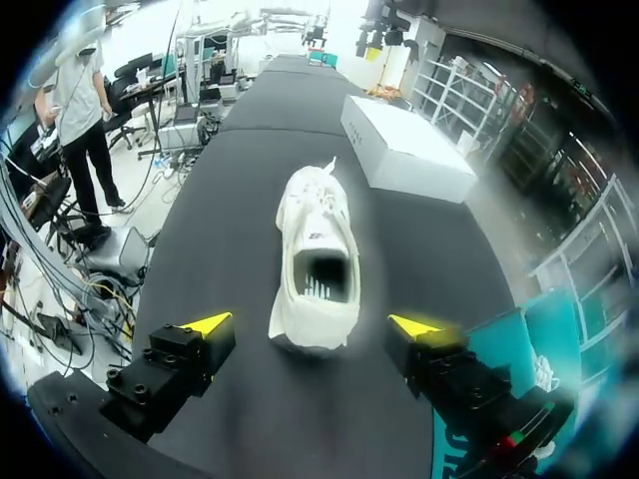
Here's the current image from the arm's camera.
Query: Which is at less depth: the spot at 388,361 or the spot at 280,74?
Result: spot at 388,361
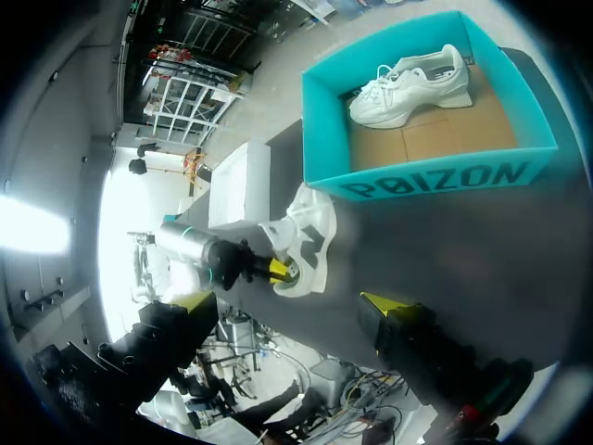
Query: Which is at less depth: the spot at 365,84 or the spot at 195,84?
Result: spot at 365,84
